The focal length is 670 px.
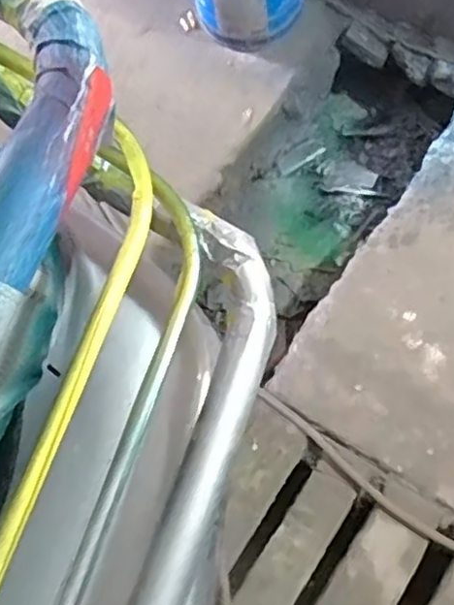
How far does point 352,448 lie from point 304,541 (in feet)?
0.64

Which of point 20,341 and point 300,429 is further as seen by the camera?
point 300,429

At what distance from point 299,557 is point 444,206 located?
2.678 ft

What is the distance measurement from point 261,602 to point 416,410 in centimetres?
46.1

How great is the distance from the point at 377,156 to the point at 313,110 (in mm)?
231

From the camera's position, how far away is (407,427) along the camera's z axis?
4.335 ft

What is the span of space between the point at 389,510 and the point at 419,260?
50.3 centimetres

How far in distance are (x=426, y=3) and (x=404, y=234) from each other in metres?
0.59

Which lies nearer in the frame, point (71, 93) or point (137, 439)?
point (71, 93)

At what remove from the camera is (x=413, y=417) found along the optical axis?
1.32 m

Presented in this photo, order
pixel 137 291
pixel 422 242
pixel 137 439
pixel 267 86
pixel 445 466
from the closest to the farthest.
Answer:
pixel 137 439
pixel 137 291
pixel 445 466
pixel 422 242
pixel 267 86

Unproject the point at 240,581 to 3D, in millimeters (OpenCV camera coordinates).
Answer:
(25, 513, 1276)

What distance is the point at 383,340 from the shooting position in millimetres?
1390

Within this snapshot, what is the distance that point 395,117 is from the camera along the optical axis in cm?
188.7

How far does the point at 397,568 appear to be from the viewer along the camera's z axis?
1.23m

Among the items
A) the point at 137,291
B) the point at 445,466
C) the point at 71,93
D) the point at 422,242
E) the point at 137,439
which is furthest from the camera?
the point at 422,242

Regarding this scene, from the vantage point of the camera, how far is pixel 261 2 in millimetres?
1551

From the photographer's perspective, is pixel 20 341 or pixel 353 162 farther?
pixel 353 162

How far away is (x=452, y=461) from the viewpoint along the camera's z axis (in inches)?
50.98

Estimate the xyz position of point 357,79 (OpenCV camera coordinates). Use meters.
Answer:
(0.373, -0.639, 1.878)

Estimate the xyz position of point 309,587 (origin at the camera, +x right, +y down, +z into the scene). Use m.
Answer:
(0.153, 0.519, 1.260)

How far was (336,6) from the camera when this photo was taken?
5.714 feet

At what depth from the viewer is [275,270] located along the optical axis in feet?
5.64
